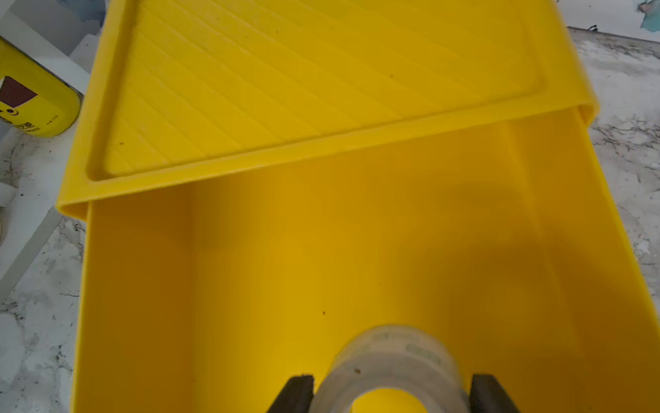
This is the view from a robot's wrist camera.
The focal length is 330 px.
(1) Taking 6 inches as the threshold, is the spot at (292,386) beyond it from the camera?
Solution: No.
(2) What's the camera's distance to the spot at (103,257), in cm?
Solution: Approximately 13.9 centimeters.
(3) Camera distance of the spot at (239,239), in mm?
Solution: Approximately 185 millimeters.
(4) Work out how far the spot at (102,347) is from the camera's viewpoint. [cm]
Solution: Approximately 13.2 centimeters.
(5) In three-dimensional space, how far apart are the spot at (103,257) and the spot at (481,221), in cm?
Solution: Approximately 15.9 centimeters.
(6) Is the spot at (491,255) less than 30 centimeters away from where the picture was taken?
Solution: Yes.
